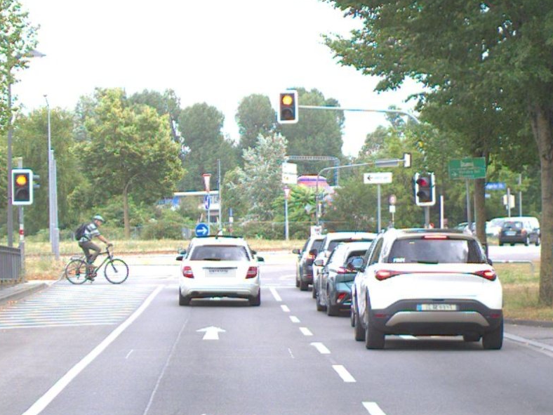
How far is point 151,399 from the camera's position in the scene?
22258mm

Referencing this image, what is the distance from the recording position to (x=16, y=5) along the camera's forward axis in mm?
52627

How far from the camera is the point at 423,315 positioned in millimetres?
31777

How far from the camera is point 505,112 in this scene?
2020 inches

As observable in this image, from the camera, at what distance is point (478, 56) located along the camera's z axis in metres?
43.5

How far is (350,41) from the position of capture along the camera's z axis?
53.0 m

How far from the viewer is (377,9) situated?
4532cm

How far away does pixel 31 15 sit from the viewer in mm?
52758
